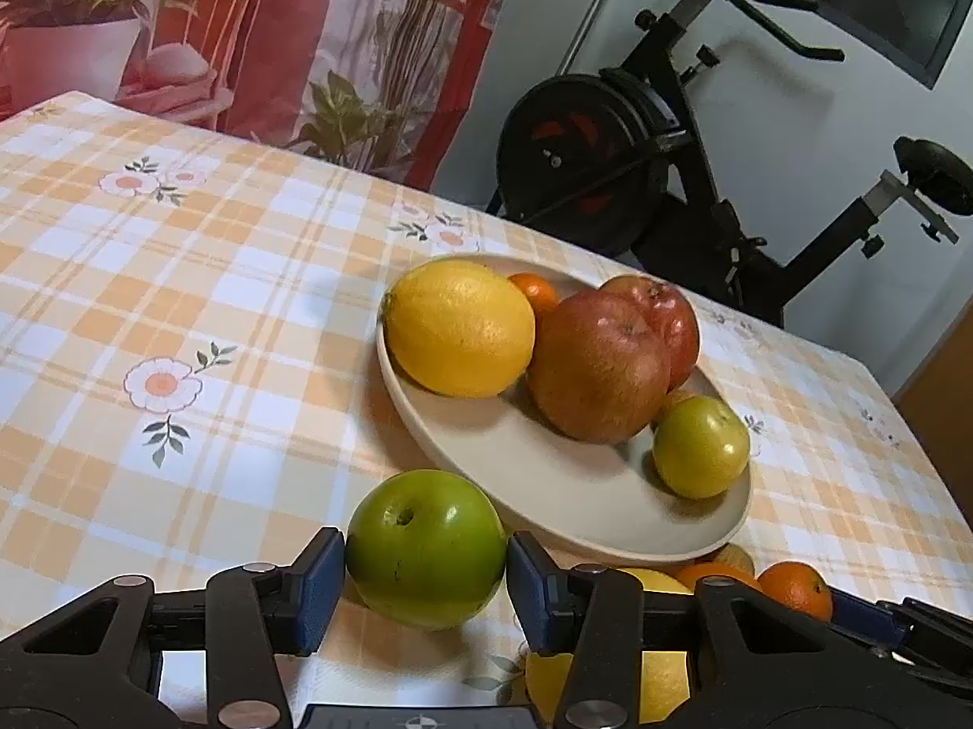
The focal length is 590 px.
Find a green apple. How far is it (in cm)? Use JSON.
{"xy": [427, 547], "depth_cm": 14.0}
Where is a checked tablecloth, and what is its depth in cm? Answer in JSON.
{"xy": [41, 310], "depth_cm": 21.8}
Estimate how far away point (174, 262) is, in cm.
27.2
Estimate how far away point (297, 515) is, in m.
0.20
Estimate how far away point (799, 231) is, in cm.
117.1
